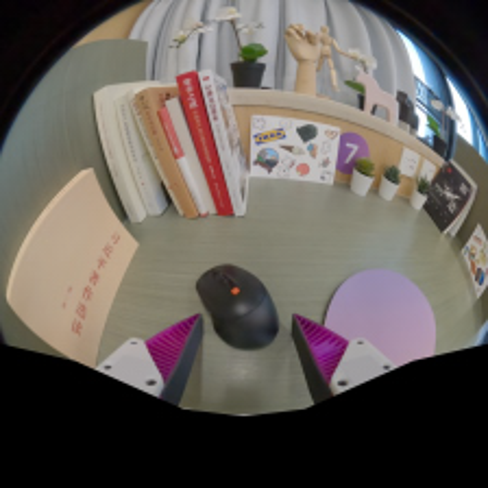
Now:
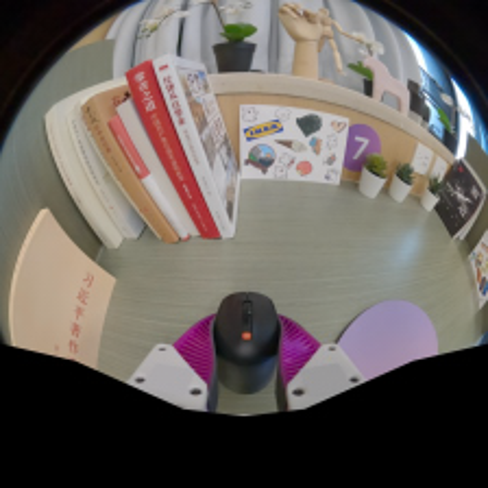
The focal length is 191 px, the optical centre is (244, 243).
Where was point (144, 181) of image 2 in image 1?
[179, 161]
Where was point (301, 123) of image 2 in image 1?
[300, 131]
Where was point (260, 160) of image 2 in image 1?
[266, 161]
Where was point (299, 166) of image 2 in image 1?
[298, 168]
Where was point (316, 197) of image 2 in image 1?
[313, 192]
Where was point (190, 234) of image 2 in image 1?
[208, 211]
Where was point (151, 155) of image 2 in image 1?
[188, 141]
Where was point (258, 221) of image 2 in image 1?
[264, 206]
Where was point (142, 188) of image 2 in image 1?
[176, 166]
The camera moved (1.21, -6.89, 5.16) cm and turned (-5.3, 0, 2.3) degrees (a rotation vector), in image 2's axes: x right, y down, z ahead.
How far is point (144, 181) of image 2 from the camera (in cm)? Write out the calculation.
In image 1: (179, 161)
Lens distortion: too large to triangulate
Depth by eye ≈ 18.6 cm
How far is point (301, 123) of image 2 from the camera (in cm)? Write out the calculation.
In image 1: (300, 131)
Lens distortion: too large to triangulate
Depth by eye ≈ 28.4 cm
